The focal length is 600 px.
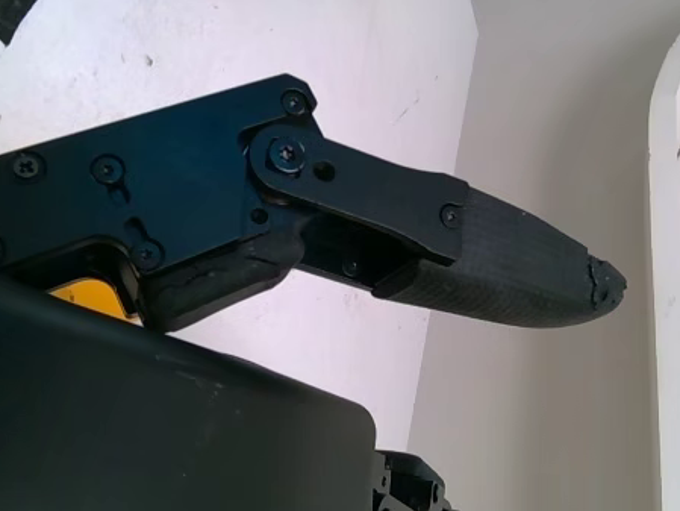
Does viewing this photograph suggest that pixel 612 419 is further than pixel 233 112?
Yes

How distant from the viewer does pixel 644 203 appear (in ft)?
2.83

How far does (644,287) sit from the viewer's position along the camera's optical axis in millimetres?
813

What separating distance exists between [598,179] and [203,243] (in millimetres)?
918

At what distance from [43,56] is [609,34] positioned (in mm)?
990

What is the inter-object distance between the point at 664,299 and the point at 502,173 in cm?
30.7

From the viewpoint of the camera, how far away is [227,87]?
36.8 centimetres

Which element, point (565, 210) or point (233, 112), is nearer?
point (233, 112)

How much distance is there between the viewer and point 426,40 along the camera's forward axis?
745 millimetres

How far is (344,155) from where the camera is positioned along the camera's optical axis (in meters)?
0.09

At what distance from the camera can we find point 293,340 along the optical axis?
438mm

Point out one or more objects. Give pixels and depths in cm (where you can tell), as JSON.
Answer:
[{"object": "yellow block", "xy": [91, 293]}, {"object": "white table", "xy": [285, 31], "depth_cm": 43.2}]

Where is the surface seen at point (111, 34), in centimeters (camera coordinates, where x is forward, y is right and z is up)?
(28.4, -11.0, 10.7)

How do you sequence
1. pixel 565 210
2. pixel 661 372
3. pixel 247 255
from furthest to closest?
pixel 565 210 > pixel 661 372 > pixel 247 255

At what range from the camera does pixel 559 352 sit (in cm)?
79.6

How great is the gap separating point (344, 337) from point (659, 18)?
2.761 ft

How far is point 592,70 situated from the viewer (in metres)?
0.98

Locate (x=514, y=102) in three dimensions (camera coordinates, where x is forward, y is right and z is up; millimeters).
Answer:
(989, 288, 253)
